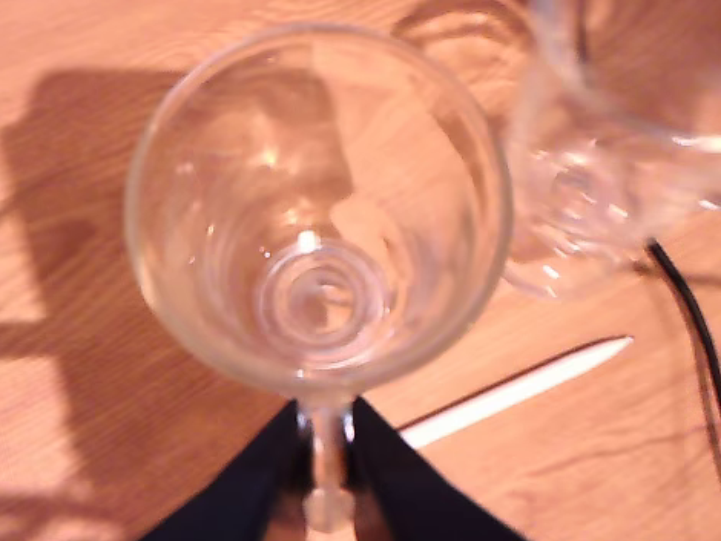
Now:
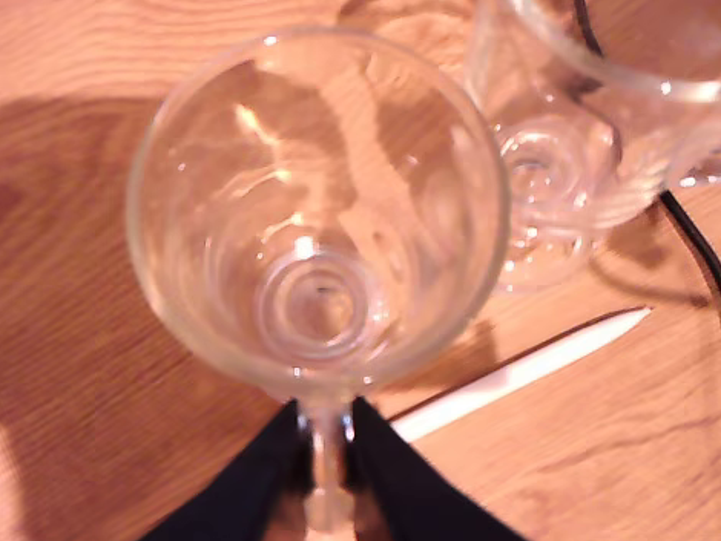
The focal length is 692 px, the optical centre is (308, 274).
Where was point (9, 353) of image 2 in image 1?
[84, 363]
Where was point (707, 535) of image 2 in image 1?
[675, 534]
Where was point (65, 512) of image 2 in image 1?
[129, 497]
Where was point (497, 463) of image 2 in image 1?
[493, 467]
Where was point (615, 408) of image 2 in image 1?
[598, 423]
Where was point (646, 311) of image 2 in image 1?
[628, 340]
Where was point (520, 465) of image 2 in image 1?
[513, 469]
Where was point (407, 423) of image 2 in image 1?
[414, 432]
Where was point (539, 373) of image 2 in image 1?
[532, 391]
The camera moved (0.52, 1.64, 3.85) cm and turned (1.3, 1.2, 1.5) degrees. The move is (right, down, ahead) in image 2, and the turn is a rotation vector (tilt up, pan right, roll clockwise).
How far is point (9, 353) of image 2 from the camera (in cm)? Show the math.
In image 1: (84, 363)
Lens distortion: small
With the camera's turn undone = (84, 363) rotated by (-1.3, -1.2, -1.5) degrees = (70, 386)
Shift in x = 70 - 9 = 61 px
Pixels from centre = 70 - 308 = -238 px
Depth = (focal length × move right - pixels from centre × move ahead) / shift = (692 × 0.52 - (-238) × 3.85) / 61 = (359.84 - (-916.3)) / 61 = 1276.14 / 61 = 20.9 cm
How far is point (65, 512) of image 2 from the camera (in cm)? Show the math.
In image 1: (129, 497)
Lens distortion: small
With the camera's turn undone = (129, 497) rotated by (-1.3, -1.2, -1.5) degrees = (118, 521)
Shift in x = 118 - 65 = 53 px
Pixels from centre = 118 - 308 = -190 px
Depth = (focal length × move right - pixels from centre × move ahead) / shift = (692 × 0.52 - (-190) × 3.85) / 53 = (359.84 - (-731.5)) / 53 = 1091.34 / 53 = 20.6 cm
